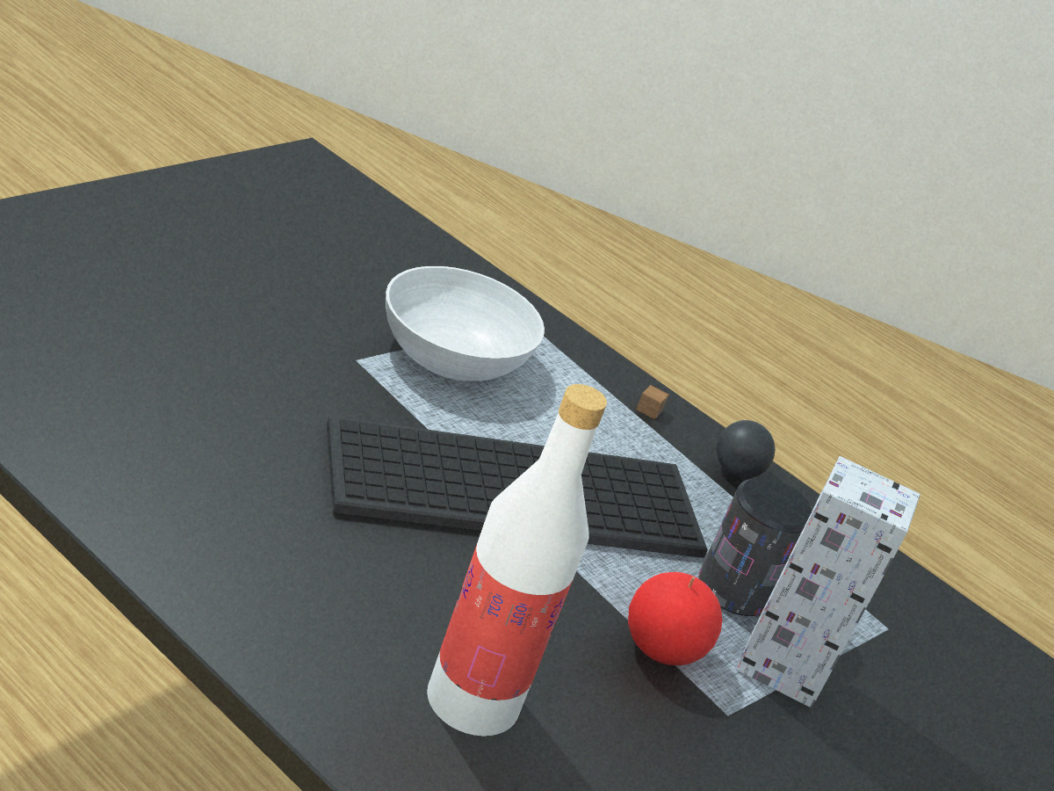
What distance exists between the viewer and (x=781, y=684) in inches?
52.09

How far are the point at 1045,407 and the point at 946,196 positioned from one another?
597 mm

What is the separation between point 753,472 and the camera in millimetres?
1559

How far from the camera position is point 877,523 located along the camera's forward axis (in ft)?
4.005

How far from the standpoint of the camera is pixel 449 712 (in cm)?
118.1

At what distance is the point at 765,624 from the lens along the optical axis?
4.274ft

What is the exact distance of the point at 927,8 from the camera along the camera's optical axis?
3620 millimetres

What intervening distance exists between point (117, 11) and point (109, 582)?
10.936ft

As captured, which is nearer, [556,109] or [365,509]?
[365,509]

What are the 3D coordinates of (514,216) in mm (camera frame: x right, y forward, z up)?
(-33, 3919, 458)

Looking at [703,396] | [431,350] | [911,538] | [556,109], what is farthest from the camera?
[556,109]

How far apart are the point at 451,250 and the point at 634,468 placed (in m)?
0.429

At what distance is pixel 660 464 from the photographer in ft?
5.032

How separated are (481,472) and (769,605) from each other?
0.307m

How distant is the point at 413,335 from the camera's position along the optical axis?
4.999 ft

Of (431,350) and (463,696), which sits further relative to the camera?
(431,350)

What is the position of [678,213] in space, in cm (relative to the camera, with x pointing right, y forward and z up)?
(40.0, 404.1, 48.2)
